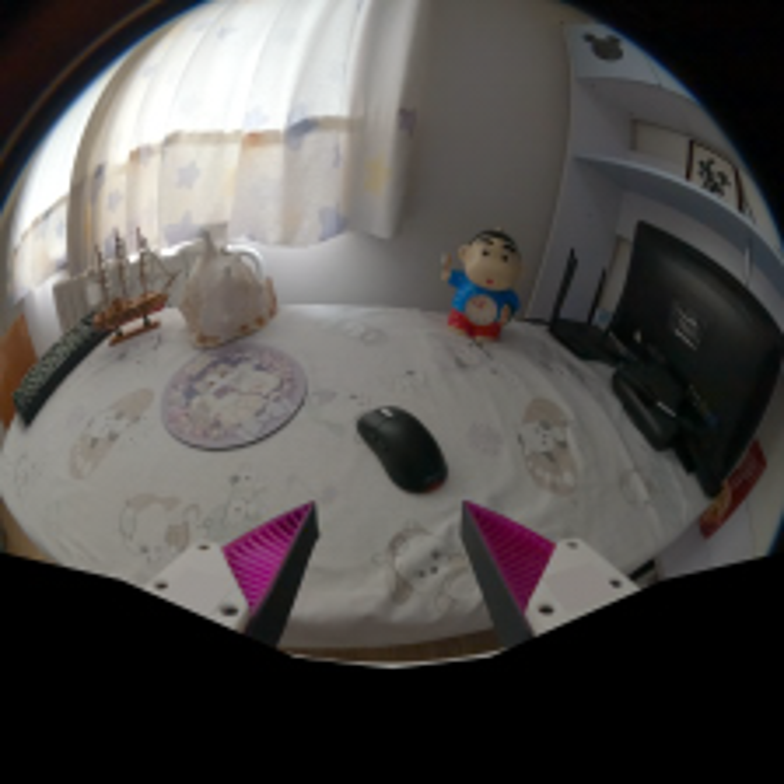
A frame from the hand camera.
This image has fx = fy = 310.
If the goal is to get the white teapot-like jug farther from the photo's vertical midline, should I tap its right or left side?
A. left
B. right
Answer: B
If a level laser beam moves upward across the image from its bottom, which of the black computer mouse or the white teapot-like jug does it cross first?
A. the black computer mouse
B. the white teapot-like jug
Answer: A
Viewed in portrait after a clockwise quarter-turn, does the white teapot-like jug lie toward the bottom or top?
A. top
B. bottom
Answer: A
With y measured upward from the image's bottom edge, which of the black computer mouse or the cartoon figurine comes first when sorting by y descending?
A. the black computer mouse
B. the cartoon figurine
Answer: B
